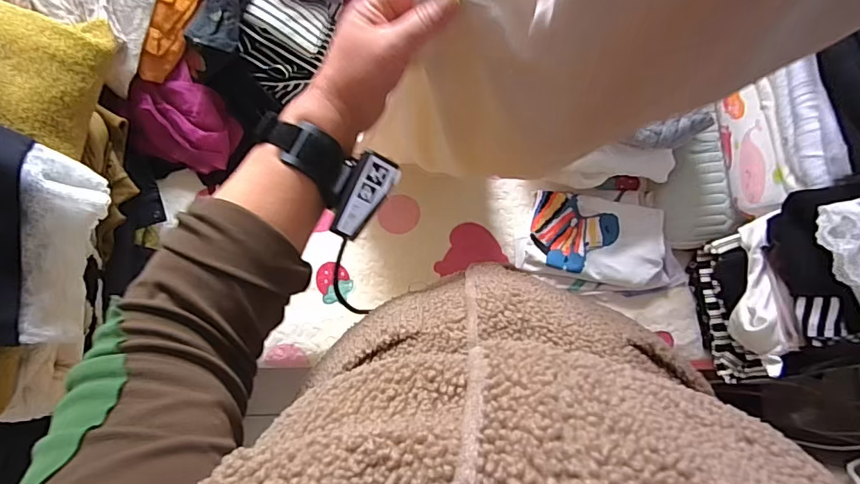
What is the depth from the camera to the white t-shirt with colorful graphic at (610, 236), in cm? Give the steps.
Edge pixels: (516, 245), (683, 276)
True size across the line of sight ≈ 32.1 cm
Size in the image = sqrt((683 - 516)^2 + (276 - 245)^2) = 170 px
Focal length ≈ 470 px
Distance = focal length * true size / size in the image = 470 * 32.1 / 170 = 88.7 cm
